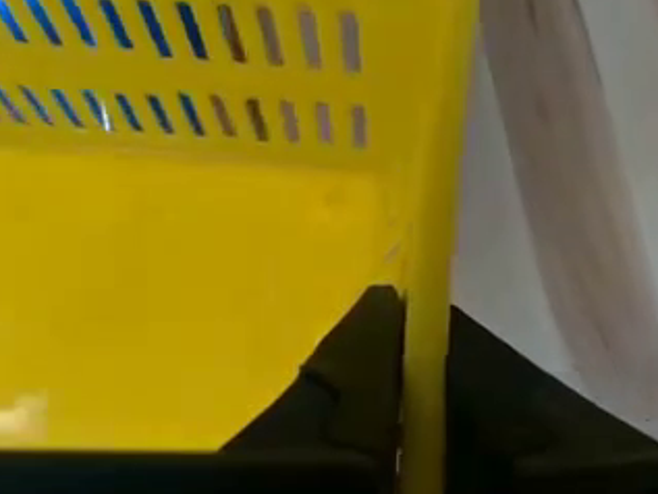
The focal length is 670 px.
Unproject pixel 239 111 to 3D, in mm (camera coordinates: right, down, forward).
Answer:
(-21, -32, 156)

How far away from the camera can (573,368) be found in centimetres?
27.7

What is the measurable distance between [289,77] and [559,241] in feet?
0.566

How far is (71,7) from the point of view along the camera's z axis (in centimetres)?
13.3

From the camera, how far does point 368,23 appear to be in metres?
0.124

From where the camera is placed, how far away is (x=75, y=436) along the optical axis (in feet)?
0.548

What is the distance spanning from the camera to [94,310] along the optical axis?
0.173 m

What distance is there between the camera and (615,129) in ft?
0.846

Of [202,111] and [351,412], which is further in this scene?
[202,111]

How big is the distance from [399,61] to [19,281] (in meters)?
0.113

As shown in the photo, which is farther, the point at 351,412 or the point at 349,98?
the point at 349,98

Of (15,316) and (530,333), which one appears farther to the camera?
(530,333)

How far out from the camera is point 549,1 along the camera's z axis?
0.270 m

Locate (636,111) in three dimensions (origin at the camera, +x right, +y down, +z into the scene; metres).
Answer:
(0.119, -0.053, 0.252)

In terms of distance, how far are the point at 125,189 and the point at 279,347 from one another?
2.29 inches

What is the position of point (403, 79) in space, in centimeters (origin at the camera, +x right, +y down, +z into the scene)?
(1.5, -3.5, 13.6)

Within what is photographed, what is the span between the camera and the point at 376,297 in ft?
0.330

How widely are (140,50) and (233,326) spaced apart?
69mm

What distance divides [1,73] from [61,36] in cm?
2.4

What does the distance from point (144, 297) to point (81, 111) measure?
49 mm

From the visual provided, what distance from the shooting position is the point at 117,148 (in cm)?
17.8

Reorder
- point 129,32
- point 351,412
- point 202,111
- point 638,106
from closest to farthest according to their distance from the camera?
point 351,412 → point 129,32 → point 202,111 → point 638,106

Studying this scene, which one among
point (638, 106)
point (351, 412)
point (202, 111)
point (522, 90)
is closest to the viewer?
point (351, 412)
